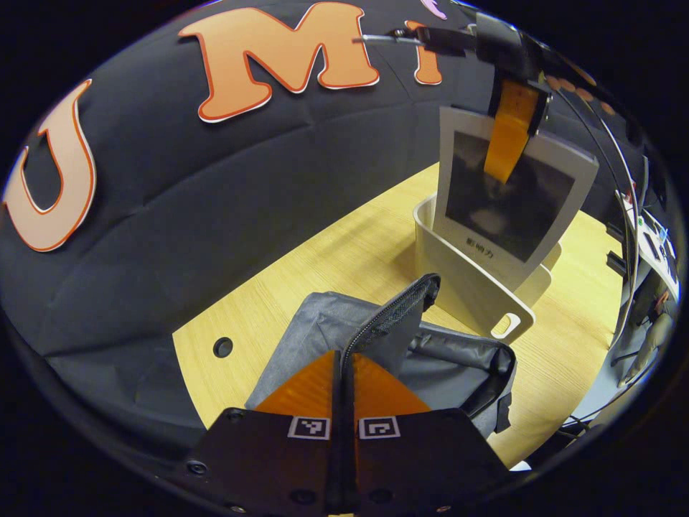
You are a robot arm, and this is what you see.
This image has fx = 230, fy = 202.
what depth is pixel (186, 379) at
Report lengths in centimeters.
37.3cm
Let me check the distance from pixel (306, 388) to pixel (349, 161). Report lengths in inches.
21.1in
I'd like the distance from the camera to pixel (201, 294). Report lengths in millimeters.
460mm
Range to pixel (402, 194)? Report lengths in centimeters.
67.3cm
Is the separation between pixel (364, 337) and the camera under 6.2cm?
no
